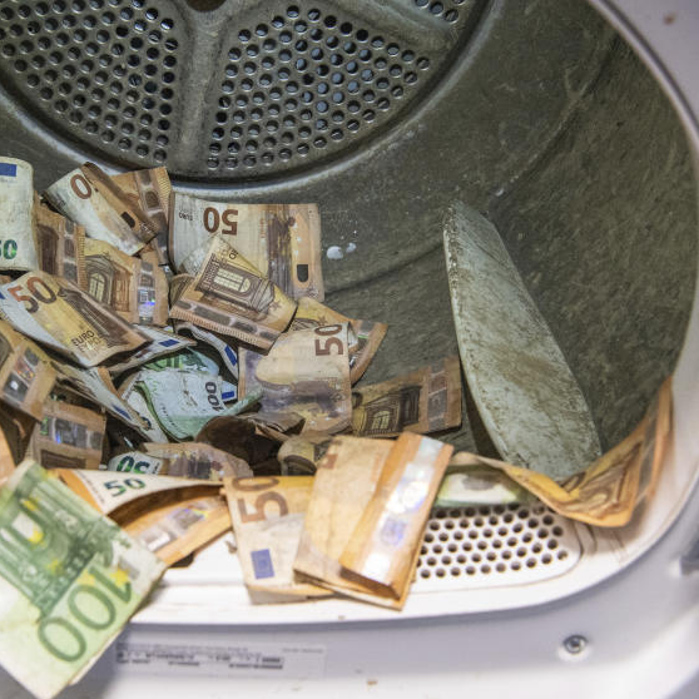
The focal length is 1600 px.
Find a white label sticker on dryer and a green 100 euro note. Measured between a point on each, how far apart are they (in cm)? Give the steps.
White label sticker on dryer: pixel (222, 658), depth ≈ 71.4 cm
Green 100 euro note: pixel (41, 581), depth ≈ 70.7 cm
Offset in the image plane ≈ 8.8 cm
Depth offset = 71.4 - 70.7 = 0.7 cm
Straight-line distance = √(offset in the image plane² + depth offset²) = √(8.8² + 0.7²) = 8.8 cm
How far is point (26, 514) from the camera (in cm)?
71.3
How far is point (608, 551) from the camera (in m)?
0.69
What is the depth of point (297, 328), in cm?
99.4
